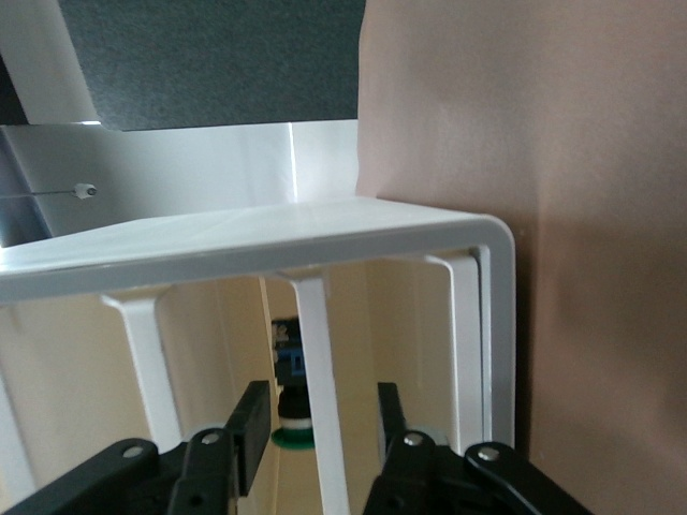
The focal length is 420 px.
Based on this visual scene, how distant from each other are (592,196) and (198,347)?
0.588ft

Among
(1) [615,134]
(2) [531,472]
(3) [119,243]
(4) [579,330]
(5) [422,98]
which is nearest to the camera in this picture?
(2) [531,472]

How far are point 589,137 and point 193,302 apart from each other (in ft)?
0.59

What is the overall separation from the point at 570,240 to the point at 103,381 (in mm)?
214

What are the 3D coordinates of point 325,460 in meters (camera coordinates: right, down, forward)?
(-0.010, 0.092, 0.192)

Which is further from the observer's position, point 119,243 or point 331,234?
point 119,243

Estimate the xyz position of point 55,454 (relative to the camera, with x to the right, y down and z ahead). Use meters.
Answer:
(-0.132, 0.087, 0.186)

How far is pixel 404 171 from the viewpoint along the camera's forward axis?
369 mm

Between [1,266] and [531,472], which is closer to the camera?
[531,472]

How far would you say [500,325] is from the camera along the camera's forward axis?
0.600 ft

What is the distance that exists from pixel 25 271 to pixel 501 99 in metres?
0.21

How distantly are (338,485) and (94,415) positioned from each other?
0.12 metres

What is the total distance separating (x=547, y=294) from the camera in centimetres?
16.8

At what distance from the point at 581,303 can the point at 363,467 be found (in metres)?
0.15

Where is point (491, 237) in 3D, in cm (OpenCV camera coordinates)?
(6.0, -1.0, 17.4)

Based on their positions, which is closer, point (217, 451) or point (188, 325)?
point (217, 451)

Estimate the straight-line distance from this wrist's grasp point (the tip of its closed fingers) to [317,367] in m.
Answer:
0.02

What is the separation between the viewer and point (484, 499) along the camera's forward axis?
0.332ft

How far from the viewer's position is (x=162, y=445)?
172 mm

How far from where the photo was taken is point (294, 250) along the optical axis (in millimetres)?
164

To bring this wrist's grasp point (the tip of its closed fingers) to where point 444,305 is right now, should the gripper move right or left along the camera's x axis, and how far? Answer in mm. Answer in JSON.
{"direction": "right", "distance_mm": 57}

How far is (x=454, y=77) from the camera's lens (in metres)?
0.24

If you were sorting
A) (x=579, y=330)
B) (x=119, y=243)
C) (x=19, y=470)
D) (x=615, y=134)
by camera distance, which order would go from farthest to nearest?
1. (x=119, y=243)
2. (x=19, y=470)
3. (x=579, y=330)
4. (x=615, y=134)

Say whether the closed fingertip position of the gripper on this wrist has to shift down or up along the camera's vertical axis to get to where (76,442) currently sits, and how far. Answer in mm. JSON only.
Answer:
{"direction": "down", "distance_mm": 24}

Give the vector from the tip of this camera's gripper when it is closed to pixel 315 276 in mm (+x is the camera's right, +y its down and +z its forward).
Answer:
(-3, -56, 10)

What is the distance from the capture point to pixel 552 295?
0.17m

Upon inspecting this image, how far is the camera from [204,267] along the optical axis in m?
0.16
